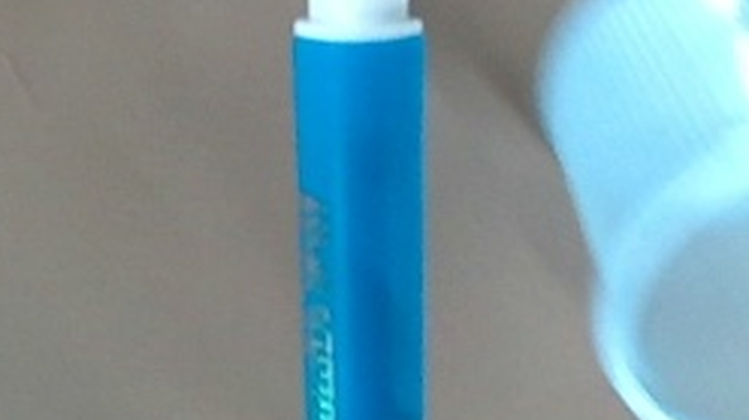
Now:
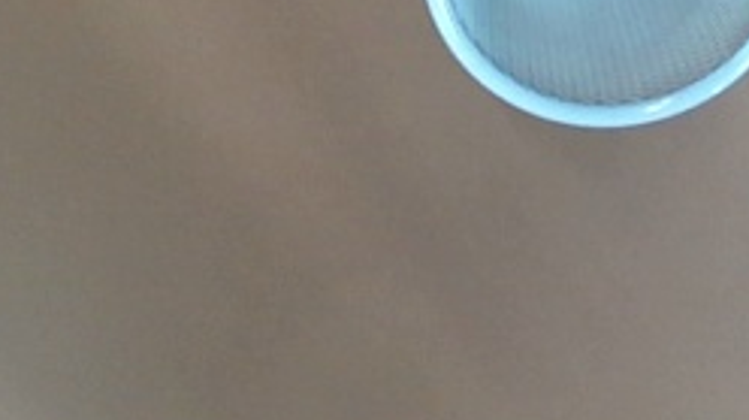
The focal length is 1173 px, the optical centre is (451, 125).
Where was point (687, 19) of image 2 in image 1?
out of view
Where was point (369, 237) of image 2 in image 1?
out of view
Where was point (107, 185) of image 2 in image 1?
out of view
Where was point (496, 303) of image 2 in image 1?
out of view
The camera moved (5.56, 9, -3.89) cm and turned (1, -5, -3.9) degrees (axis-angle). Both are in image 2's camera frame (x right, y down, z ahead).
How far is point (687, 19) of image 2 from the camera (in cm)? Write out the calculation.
In image 1: out of view, so can't triangulate
Depth: about 31.2 cm
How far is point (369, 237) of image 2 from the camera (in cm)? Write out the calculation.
In image 1: out of view, so can't triangulate
Depth: about 42.3 cm
